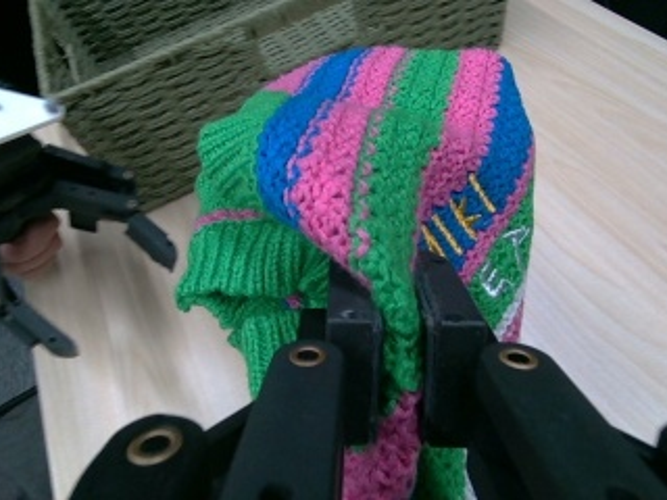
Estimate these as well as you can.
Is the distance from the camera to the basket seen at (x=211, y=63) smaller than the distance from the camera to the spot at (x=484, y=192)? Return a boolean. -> false
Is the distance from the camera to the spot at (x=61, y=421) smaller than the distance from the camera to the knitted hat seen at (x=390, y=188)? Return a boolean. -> false
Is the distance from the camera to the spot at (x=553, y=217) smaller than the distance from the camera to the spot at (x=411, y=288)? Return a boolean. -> false
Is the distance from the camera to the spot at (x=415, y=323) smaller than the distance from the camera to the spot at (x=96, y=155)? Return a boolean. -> true
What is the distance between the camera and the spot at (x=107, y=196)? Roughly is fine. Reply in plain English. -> The camera is 11 inches from the spot at (x=107, y=196).
